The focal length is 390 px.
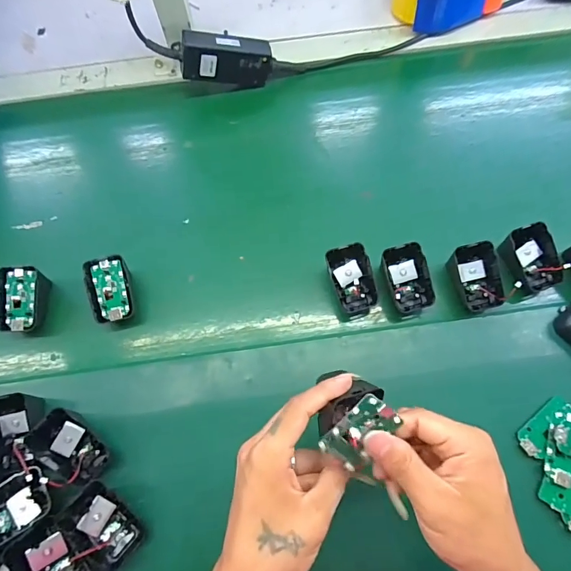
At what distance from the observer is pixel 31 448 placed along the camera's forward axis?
1.128 ft

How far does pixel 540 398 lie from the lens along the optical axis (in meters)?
0.381

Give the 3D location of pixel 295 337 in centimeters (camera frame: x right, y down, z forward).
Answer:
(1.0, 5.5, 41.6)

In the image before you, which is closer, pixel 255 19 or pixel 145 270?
pixel 145 270

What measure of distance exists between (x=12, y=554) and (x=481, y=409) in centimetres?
43.0

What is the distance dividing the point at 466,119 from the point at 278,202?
279mm

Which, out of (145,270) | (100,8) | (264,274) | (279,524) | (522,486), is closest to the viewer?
(279,524)

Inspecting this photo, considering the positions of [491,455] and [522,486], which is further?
[522,486]

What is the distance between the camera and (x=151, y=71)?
0.566m

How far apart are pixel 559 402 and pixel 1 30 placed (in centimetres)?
92.9

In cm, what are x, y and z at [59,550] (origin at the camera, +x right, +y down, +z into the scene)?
(-19.6, 23.0, 33.8)

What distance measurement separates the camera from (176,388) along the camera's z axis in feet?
1.285

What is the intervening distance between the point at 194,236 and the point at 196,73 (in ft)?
0.696

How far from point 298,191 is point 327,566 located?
17.85 inches

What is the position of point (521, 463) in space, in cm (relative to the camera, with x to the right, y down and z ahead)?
(22.1, 16.7, 36.4)

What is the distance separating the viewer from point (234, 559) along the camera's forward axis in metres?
0.238

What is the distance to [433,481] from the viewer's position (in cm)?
24.9

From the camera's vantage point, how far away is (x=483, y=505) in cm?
24.1

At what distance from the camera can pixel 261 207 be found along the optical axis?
56.4 cm

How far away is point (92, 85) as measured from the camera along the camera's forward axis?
0.565m

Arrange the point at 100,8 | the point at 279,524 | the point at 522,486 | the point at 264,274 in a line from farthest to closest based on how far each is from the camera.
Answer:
the point at 100,8
the point at 264,274
the point at 522,486
the point at 279,524

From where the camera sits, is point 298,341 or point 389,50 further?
point 389,50

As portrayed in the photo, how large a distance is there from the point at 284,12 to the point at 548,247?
52.0 centimetres
